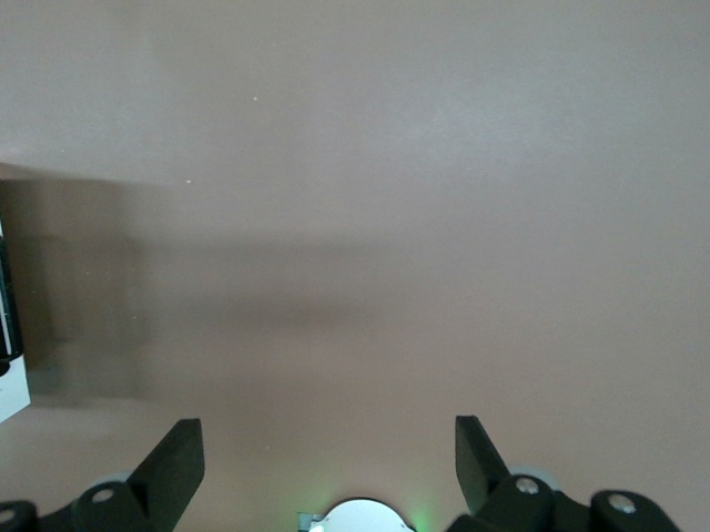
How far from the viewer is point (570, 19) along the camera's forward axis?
53.6cm

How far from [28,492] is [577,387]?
0.966 m

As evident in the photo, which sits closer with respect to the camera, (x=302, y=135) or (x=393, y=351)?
(x=302, y=135)

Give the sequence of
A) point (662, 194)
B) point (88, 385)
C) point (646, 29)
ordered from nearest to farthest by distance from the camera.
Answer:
1. point (646, 29)
2. point (662, 194)
3. point (88, 385)

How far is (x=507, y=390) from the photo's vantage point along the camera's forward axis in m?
0.650

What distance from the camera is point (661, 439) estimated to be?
2.111 ft

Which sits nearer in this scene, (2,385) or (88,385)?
(2,385)

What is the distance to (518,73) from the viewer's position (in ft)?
1.823

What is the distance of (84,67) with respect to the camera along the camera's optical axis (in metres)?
0.603

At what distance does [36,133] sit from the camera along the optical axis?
62.9cm

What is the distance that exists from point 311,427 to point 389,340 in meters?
0.198

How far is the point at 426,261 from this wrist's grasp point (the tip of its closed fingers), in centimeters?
47.3

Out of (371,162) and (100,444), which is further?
(100,444)

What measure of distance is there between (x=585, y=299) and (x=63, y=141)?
0.795 m

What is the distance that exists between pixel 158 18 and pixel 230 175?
0.229 m

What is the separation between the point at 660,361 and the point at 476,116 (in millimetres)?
444

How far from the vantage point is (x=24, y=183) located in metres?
0.648

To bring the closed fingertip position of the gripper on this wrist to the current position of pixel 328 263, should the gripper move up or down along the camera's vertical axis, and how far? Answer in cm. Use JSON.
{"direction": "up", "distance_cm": 6.6}

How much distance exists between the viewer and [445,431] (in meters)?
0.674

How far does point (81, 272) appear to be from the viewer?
0.672 metres

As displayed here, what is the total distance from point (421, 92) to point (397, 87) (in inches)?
1.26

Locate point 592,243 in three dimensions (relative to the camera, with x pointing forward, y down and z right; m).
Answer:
(0.593, -0.034, 0.327)

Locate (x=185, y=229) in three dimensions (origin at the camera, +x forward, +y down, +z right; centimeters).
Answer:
(64.1, -5.7, -25.7)

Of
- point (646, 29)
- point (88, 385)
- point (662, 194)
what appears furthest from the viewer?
point (88, 385)

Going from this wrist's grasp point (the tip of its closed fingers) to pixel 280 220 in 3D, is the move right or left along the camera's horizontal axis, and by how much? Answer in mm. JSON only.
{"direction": "left", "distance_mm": 102}

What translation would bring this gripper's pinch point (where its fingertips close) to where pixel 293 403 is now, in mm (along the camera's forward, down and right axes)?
(524, 159, -92)

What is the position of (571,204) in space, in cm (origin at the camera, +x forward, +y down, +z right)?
(58.4, -8.7, 29.3)
